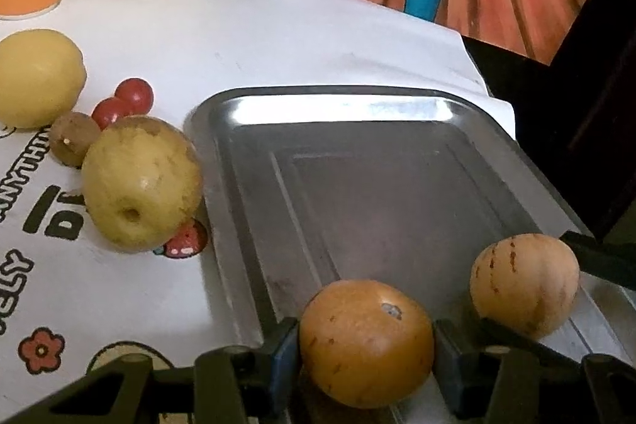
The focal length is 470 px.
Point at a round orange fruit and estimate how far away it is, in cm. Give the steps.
Location: (356, 329)
Edge pixels: (366, 279), (366, 409)
Size in the image = 409 - 279 = 130 px
Physical size ≈ 4.0 cm
Depth = focal length · physical size / size in the image = 470 · 4.0 / 130 = 14.5 cm
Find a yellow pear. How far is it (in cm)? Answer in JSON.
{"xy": [142, 184], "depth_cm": 15.2}
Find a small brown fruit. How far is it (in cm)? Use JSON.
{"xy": [73, 138], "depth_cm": 18.8}
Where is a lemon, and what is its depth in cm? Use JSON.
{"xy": [32, 77], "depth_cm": 18.2}
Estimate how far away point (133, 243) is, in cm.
15.9
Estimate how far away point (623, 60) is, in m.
0.875
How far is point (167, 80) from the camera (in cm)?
28.3
